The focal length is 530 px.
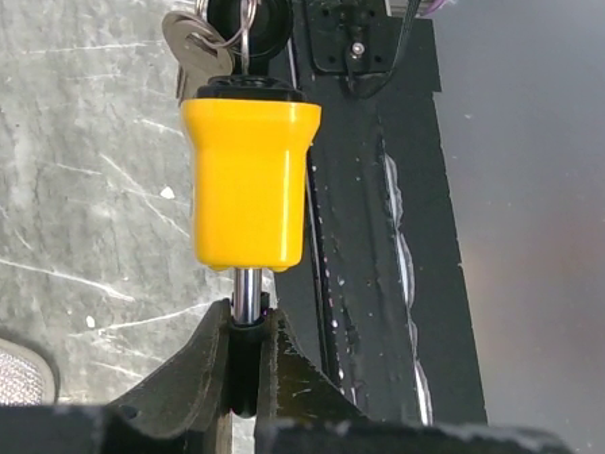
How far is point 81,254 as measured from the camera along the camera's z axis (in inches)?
14.27

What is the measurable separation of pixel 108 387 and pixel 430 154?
1.007 ft

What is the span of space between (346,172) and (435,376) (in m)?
0.175

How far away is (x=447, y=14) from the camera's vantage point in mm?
476

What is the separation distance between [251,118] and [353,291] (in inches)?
12.53

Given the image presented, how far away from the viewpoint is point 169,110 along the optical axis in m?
0.398

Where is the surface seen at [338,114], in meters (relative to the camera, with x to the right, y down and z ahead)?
(0.028, -0.090, 0.432)

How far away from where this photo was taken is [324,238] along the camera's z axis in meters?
0.412

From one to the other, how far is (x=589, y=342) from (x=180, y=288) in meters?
0.348

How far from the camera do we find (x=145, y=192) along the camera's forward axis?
0.382 m

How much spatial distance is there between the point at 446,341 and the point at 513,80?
0.240 metres

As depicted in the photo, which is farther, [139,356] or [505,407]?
[505,407]

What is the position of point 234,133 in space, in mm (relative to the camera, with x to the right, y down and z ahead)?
(-13, -18, 104)

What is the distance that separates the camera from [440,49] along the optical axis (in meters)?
0.467

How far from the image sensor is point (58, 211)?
364 mm

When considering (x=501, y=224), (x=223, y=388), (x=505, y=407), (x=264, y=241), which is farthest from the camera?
(x=501, y=224)

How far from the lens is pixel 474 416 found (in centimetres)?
41.4

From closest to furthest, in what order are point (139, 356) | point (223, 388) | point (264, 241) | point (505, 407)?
point (223, 388), point (264, 241), point (139, 356), point (505, 407)

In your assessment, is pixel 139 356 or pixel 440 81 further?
pixel 440 81

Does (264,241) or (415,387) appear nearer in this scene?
(264,241)

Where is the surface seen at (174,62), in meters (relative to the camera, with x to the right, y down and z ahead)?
(-0.098, -0.125, 0.405)

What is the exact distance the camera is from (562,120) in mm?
490

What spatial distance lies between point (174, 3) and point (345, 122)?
6.36 inches
